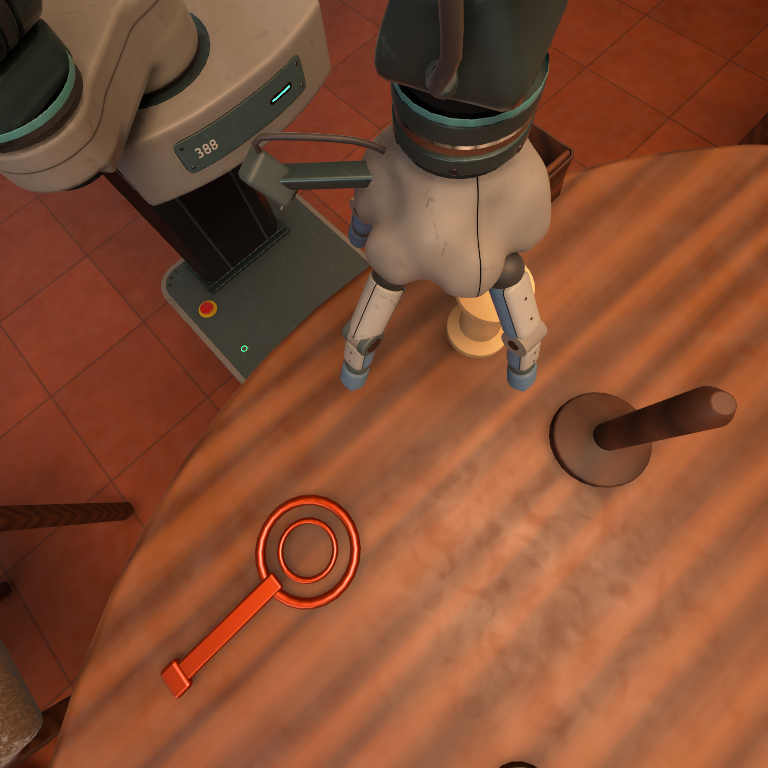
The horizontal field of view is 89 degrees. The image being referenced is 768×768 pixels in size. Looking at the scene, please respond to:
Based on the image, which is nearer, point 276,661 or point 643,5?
point 276,661

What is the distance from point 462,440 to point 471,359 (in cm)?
8.6

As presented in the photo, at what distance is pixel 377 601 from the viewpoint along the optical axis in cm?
35.4

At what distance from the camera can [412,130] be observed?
0.509 ft

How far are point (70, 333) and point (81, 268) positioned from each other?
244 mm

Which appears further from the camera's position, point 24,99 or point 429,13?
point 24,99

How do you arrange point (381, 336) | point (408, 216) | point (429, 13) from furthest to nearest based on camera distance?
point (381, 336) > point (408, 216) > point (429, 13)

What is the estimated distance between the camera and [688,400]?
0.237 m

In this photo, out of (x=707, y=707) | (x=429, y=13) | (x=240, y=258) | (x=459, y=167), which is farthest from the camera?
(x=240, y=258)

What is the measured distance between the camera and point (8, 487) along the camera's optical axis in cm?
116.3

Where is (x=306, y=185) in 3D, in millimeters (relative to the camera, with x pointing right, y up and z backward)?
(-40, 102, -202)

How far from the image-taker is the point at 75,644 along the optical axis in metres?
1.037

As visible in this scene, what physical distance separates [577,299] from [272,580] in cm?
41.4

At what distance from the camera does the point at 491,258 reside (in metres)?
0.195

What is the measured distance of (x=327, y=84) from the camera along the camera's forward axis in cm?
151.8

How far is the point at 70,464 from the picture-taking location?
1.171 m

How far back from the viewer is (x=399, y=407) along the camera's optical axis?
40.0cm

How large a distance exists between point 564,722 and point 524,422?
9.79 inches

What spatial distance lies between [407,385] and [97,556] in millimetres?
1176

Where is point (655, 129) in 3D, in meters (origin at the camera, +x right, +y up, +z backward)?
(0.947, 0.888, -1.367)

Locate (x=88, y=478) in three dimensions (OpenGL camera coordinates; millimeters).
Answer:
(-872, -279, -1156)

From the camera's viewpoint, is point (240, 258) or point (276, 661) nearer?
point (276, 661)

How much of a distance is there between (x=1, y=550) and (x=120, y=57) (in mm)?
1378
